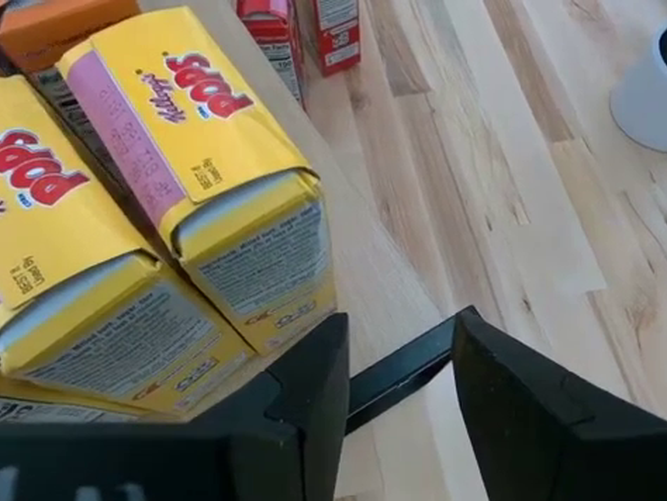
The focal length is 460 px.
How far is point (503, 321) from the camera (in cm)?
37.6
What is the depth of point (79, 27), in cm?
13.4
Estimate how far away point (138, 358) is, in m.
0.127
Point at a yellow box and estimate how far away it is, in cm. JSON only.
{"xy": [218, 175], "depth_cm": 10.1}
